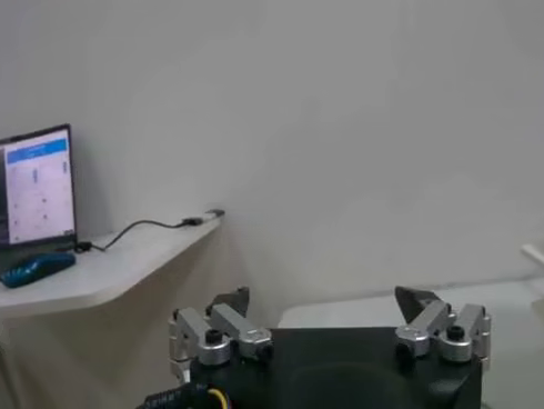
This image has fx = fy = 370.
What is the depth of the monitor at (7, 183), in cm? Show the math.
Actual size ≈ 24.4 cm
Opposite edges: (1, 140), (16, 246)
Size in the image = √((16 − 1)² + (246 − 140)²) = 107 px
Depth = focal length × actual size ÷ size in the image = 370 × 24.4 ÷ 107 = 84.4 cm
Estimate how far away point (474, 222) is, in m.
0.651
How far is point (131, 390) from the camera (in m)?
0.880
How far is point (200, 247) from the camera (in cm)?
77.1
